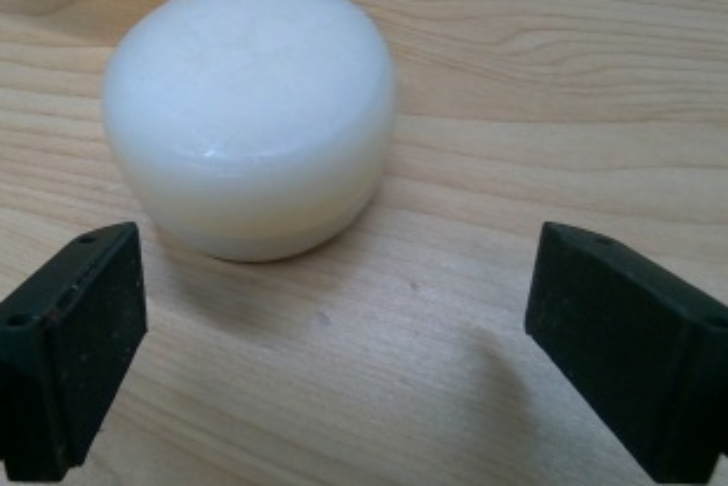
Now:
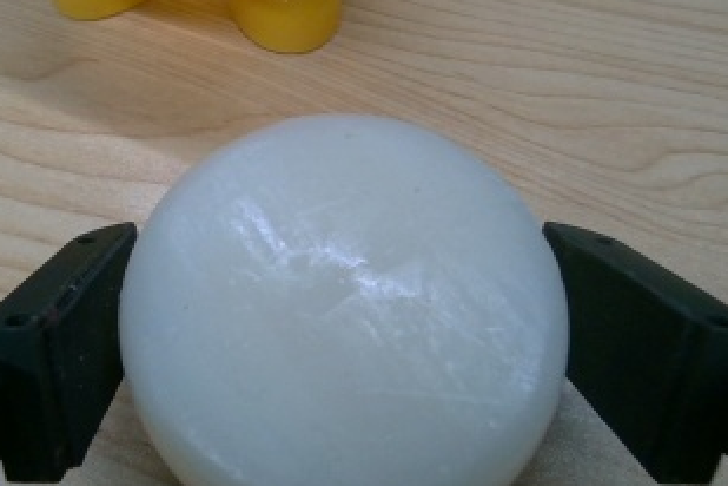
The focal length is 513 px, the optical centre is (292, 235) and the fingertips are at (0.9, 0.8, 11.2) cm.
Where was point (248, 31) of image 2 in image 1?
out of view
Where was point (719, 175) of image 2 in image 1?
[559, 43]
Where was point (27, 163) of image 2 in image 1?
[38, 68]
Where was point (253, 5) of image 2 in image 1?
out of view
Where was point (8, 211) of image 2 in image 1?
[26, 98]
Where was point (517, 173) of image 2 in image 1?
[406, 51]
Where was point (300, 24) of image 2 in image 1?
out of view
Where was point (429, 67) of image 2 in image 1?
out of view
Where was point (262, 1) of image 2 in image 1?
out of view
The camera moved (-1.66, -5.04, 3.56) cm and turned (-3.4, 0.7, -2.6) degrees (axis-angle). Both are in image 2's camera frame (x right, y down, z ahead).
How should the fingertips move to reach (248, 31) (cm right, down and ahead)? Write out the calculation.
Same point in image 1: out of view, so can't triangulate
Estimated depth ~ 14.1 cm
Right of the camera = (x - centre x) * depth / focal length = (248 - 292) * 14.1 / 513 = -1.2 cm
Down from the camera = (y - centre y) * depth / focal length = (31 - 235) * 14.1 / 513 = -5.6 cm
Offset = (right, down, depth) - fingertips = (-1.2, -5.6, 14.1) - (0.9, 0.8, 11.2) = (-2.1, -6.4, 2.9) cm
Between the fingers? no
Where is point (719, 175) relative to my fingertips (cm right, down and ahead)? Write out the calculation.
Same point in image 1: (559, 43)
Lens distortion: small
With the camera's turn undone = (559, 43) rotated by (3.4, -0.7, 2.6) degrees = (567, 21)
Shift in y = 21 - 175 = -154 px
Pixels from centre = 21 - 235 = -214 px
Depth = (focal length * move down - pixels from centre * move ahead) / shift = (513 * (-5.04) - (-214) * 3.56) / (-154) = (-2585.52 - (-761.84)) / (-154) = -1823.68 / (-154) = 11.8 cm
Right of the camera = (x - centre x) * depth / focal length = (719 - 292) * 11.8 / 513 = 9.8 cm
Down from the camera = (y - centre y) * depth / focal length = (175 - 235) * 11.8 / 513 = -1.4 cm
Offset = (right, down, depth) - fingertips = (9.8, -1.4, 11.8) - (0.9, 0.8, 11.2) = (8.9, -2.2, 0.6) cm
Between the fingers? no
